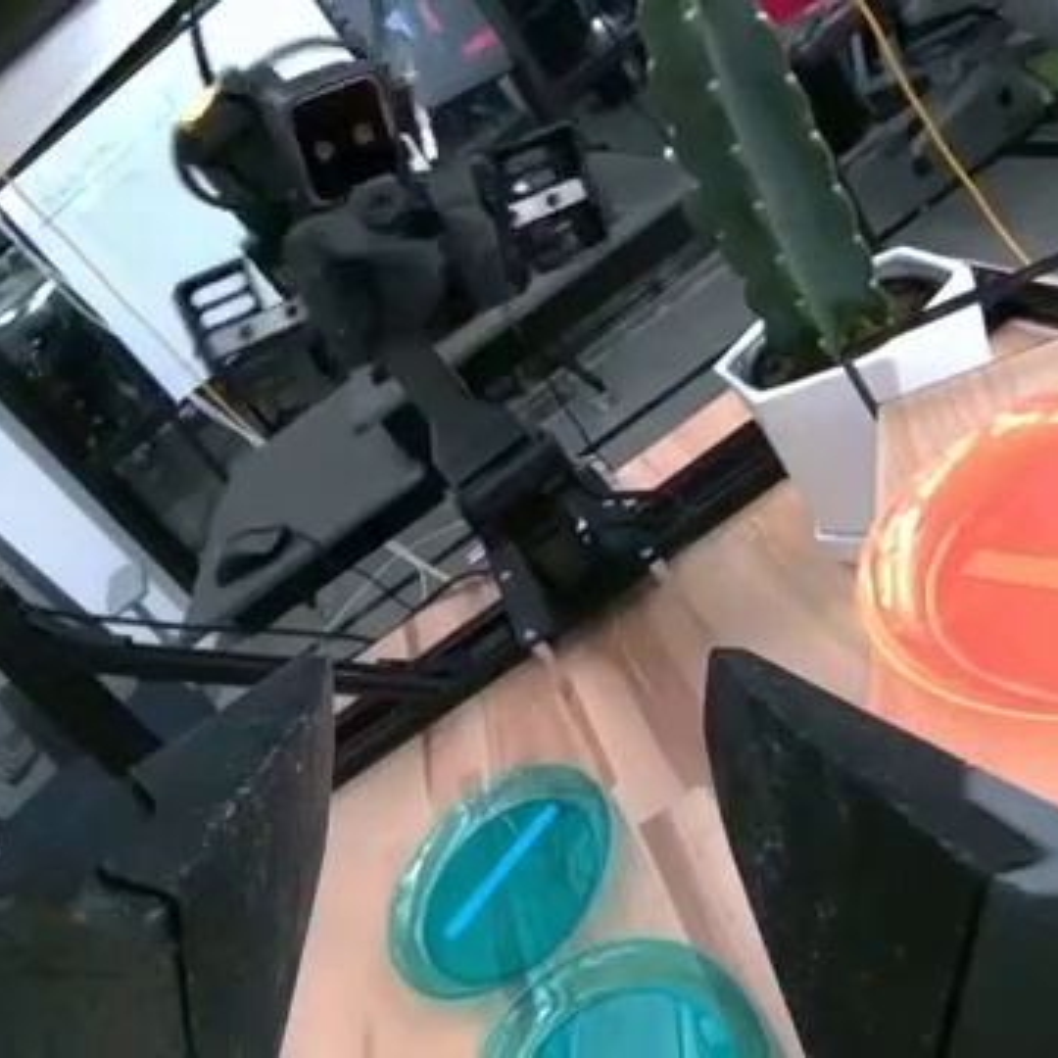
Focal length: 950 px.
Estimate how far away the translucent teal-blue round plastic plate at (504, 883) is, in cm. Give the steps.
Actual size ~ 15.7 cm
Edges: (407, 976), (594, 789)
Size in the image = sqrt((594 - 407)**2 + (976 - 789)**2) = 264 px
Depth = focal length * actual size / size in the image = 950 * 15.7 / 264 = 56.5 cm
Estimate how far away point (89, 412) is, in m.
3.74
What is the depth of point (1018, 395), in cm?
37.5
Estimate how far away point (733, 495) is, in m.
0.73
